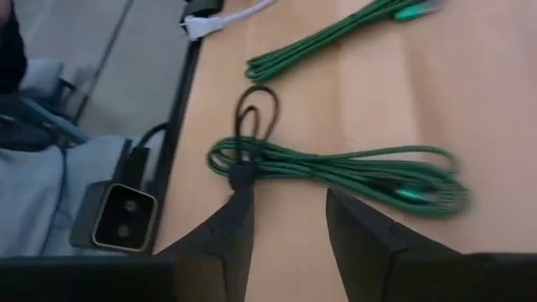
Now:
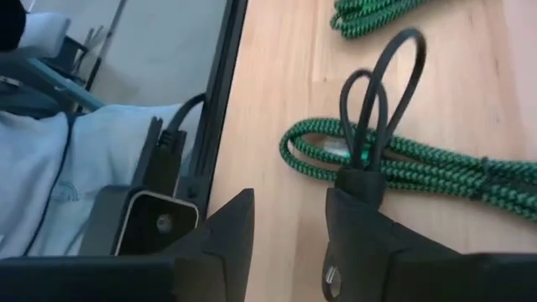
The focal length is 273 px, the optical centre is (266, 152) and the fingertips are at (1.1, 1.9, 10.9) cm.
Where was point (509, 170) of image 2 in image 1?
[327, 160]
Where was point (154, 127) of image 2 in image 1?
[127, 145]
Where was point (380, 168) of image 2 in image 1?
[260, 166]
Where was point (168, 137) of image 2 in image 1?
[136, 151]
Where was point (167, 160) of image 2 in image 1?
[135, 167]
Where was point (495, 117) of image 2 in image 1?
[329, 129]
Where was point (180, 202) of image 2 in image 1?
[143, 193]
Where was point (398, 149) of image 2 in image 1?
[271, 153]
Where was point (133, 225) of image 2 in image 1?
[109, 206]
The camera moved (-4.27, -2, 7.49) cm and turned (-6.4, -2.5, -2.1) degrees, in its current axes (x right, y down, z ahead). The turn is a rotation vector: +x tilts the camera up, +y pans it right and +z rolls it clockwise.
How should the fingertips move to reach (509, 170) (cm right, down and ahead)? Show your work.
In image 1: (327, 160)
Lens distortion: small
With the camera's turn undone = (327, 160) rotated by (6.4, 2.5, 2.1) degrees = (340, 132)
Disparity in x = 340 - 509 = -169 px
Pixels from centre = 340 - 266 = 74 px
Depth = (focal length * move right - pixels from centre * move ahead) / disparity = (273 * (-4.27) - 74 * 7.49) / (-169) = (-1165.71 - 554.26) / (-169) = -1719.97 / (-169) = 10.2 cm
Right of the camera = (x - centre x) * depth / focal length = (509 - 266) * 10.2 / 273 = 9.1 cm
Down from the camera = (y - centre y) * depth / focal length = (170 - 152) * 10.2 / 273 = 0.7 cm
From the fingertips = (right, down, depth) - fingertips = (9.1, 0.7, 10.2) - (1.1, 1.9, 10.9) = (8.0, -1.2, -0.7) cm
Between the fingers? no
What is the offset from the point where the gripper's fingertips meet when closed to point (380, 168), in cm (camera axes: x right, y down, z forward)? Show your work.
In image 1: (260, 166)
Lens distortion: small
With the camera's turn undone = (260, 166) rotated by (6.4, 2.5, 2.1) degrees = (272, 135)
Disparity in x = 272 - 380 = -108 px
Pixels from centre = 272 - 266 = 6 px
Depth = (focal length * move right - pixels from centre * move ahead) / disparity = (273 * (-4.27) - 6 * 7.49) / (-108) = (-1165.71 - 44.94) / (-108) = -1210.65 / (-108) = 11.2 cm
Right of the camera = (x - centre x) * depth / focal length = (380 - 266) * 11.2 / 273 = 4.7 cm
Down from the camera = (y - centre y) * depth / focal length = (168 - 152) * 11.2 / 273 = 0.7 cm
From the fingertips = (right, down, depth) - fingertips = (4.7, 0.7, 11.2) - (1.1, 1.9, 10.9) = (3.6, -1.2, 0.3) cm
Between the fingers? maybe
